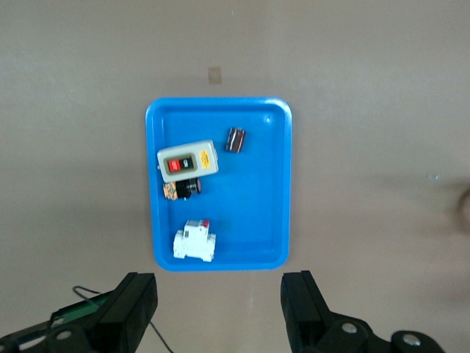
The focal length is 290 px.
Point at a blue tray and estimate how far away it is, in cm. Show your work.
Position in the image: (244, 198)
Opposite edges: (218, 98), (219, 270)
Apparent span = √((219 - 218)² + (270 - 98)²) = 172 px
Physical span ≈ 32.9 cm
Distance = focal length × physical span / apparent span = 290 × 32.9 / 172 = 55.5 cm
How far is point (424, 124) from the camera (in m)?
0.552
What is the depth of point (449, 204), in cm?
58.5
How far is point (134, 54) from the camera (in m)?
0.512
